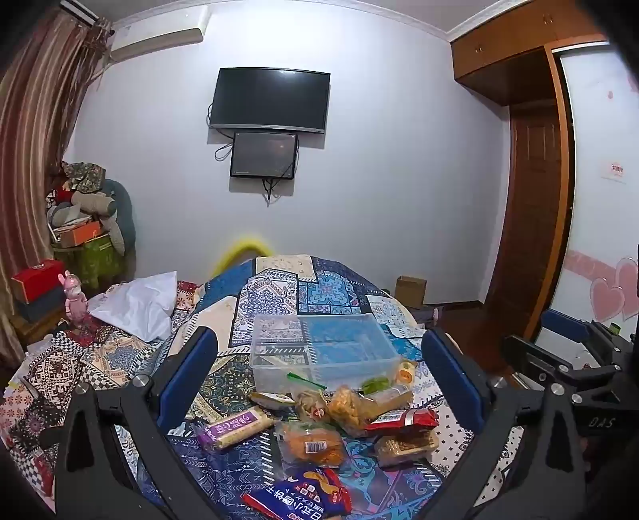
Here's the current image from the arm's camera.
### i need the depth for the red bag at column 403, row 418
The red bag at column 403, row 418 sits about 0.24 meters away.

### Give me the depth of the white bag at column 139, row 303.
The depth is 0.78 meters.

### The spot at column 463, row 385 or the wall TV at column 271, row 99: which one is nearer the camera?
I'd say the spot at column 463, row 385.

